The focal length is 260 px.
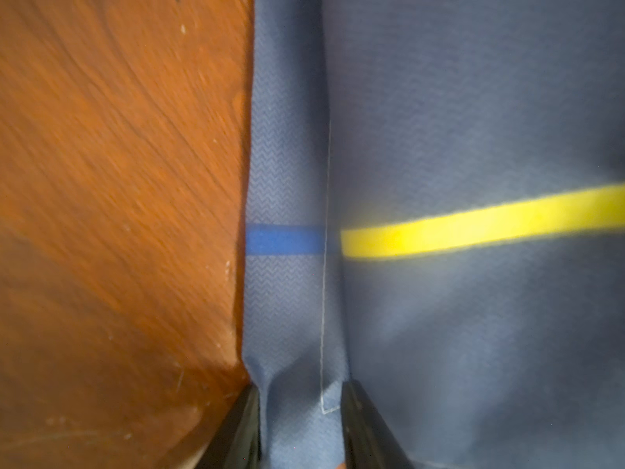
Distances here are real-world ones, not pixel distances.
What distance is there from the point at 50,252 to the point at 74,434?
4.8 centimetres

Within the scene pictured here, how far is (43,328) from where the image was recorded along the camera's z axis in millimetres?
66

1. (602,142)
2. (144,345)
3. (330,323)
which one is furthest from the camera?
(330,323)

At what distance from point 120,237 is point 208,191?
2.7 cm

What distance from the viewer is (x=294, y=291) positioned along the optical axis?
92 millimetres

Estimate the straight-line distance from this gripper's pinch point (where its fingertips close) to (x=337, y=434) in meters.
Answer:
0.026

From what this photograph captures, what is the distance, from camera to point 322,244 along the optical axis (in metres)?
0.097

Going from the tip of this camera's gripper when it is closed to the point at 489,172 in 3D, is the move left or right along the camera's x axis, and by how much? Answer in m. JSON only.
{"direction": "right", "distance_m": 0.043}

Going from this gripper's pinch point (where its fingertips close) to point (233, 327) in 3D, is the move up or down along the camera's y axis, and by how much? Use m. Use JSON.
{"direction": "up", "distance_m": 0.022}

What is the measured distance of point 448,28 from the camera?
55 millimetres

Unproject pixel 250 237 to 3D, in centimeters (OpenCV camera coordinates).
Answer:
(-2.1, 0.1, 8.7)

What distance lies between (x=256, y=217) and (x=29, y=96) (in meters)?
0.062

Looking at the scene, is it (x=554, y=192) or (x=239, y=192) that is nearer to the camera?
(x=554, y=192)

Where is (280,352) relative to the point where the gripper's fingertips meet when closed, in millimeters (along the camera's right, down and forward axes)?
(-9, -13, -4)

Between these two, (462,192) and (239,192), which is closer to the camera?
(462,192)

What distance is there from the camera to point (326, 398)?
3.85 inches

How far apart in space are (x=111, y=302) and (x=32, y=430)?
35 mm

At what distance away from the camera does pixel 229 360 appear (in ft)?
0.288

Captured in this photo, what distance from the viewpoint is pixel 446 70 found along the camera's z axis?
0.057m

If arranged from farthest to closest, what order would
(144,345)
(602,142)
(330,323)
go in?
(330,323) > (144,345) > (602,142)

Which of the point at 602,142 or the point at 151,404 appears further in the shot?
the point at 151,404

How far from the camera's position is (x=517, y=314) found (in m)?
0.069

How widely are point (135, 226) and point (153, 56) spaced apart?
0.148ft

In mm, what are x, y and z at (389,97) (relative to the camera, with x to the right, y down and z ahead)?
(18, -31, 64)

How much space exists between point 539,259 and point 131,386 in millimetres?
114

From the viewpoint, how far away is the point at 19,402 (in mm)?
64

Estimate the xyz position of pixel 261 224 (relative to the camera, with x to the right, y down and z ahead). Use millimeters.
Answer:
(-17, -3, 87)
